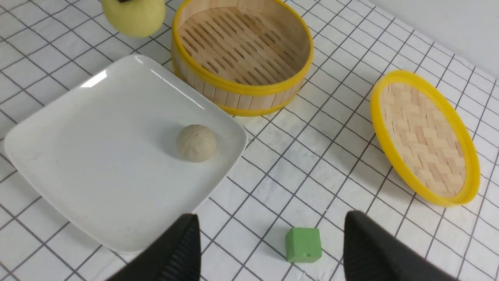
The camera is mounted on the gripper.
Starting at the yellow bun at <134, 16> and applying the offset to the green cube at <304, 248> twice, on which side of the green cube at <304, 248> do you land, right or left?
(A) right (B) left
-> (A) right
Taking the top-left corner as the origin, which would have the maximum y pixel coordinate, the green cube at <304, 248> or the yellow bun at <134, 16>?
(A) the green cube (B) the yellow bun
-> (A) the green cube
